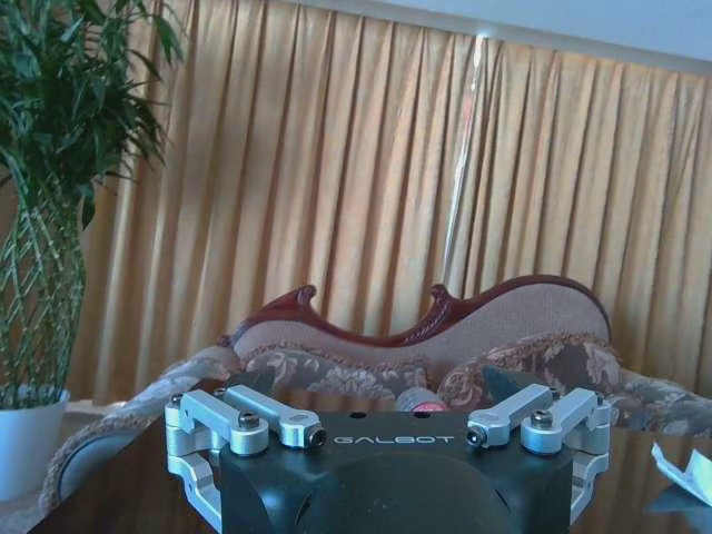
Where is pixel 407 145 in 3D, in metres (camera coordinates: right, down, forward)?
(0.273, -0.696, 2.401)

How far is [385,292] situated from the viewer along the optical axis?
7.973 ft

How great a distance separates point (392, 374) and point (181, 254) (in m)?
1.369

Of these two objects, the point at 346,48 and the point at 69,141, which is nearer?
the point at 69,141

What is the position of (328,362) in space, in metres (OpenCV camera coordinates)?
(-0.109, 0.335, 1.639)

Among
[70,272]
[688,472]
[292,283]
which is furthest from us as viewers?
[292,283]

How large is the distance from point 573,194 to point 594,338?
1.129 meters

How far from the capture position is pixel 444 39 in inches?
94.44

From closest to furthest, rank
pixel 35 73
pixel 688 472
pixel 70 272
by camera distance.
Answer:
1. pixel 688 472
2. pixel 35 73
3. pixel 70 272

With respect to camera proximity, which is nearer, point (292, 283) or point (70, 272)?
point (70, 272)

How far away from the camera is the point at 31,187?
158.6 centimetres

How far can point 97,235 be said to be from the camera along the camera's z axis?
230.4cm

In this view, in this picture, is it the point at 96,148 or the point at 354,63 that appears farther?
the point at 354,63

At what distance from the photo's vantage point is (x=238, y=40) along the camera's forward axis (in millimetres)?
2326

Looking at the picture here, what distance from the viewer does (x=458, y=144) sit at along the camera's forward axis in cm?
241.5

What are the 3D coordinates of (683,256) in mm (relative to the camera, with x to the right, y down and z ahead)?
(1918, -93, 2561)

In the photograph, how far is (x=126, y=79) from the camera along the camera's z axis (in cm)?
176.5

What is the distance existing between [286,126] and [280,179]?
11.36 inches

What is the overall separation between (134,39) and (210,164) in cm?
74.8

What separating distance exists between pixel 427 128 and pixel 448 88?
24.5 cm

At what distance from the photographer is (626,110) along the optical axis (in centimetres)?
251.5

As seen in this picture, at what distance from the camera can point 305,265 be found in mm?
2414

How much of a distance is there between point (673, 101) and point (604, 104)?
42.1cm
